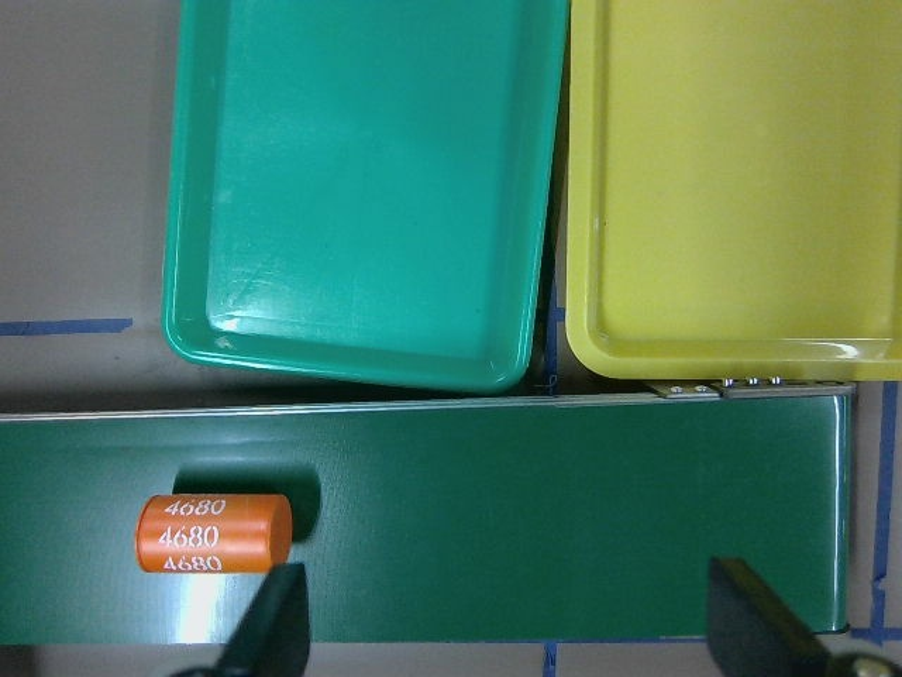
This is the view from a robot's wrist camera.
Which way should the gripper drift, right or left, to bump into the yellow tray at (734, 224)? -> right
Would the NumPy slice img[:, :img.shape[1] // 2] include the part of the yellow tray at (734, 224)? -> no
